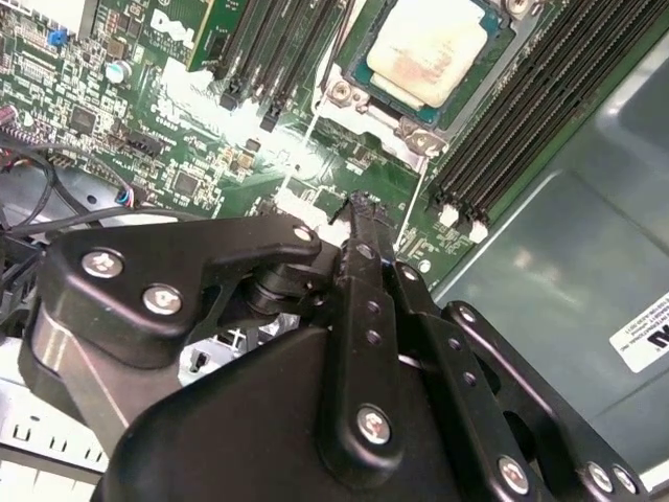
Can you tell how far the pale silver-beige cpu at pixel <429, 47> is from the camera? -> 18.2 centimetres
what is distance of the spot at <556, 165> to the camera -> 21.4 centimetres
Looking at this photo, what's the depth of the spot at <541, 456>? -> 9.0 centimetres
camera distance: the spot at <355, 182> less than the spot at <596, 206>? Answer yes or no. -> No
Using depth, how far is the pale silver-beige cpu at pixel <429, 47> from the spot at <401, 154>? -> 4.9 centimetres
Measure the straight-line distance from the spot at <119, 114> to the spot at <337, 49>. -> 11.4 centimetres
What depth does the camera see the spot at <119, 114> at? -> 20.8 centimetres
